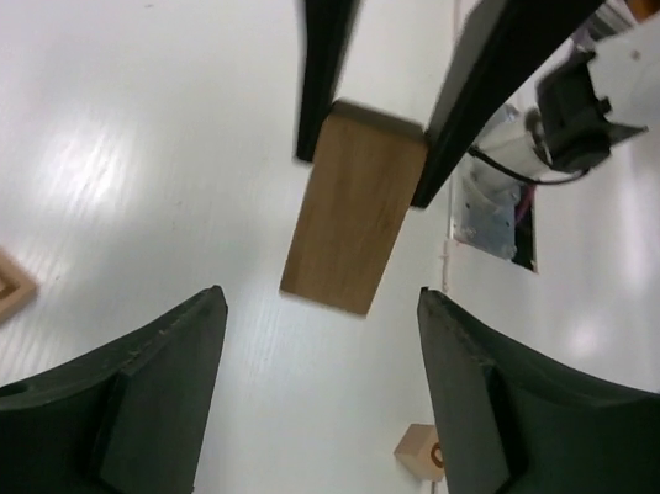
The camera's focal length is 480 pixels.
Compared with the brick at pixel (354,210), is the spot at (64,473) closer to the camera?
Yes
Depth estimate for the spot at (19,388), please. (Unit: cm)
7.8
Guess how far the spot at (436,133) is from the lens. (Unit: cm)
13.0
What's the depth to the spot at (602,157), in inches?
15.8
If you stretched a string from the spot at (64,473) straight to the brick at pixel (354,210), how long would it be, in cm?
9.5
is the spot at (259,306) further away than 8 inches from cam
Yes
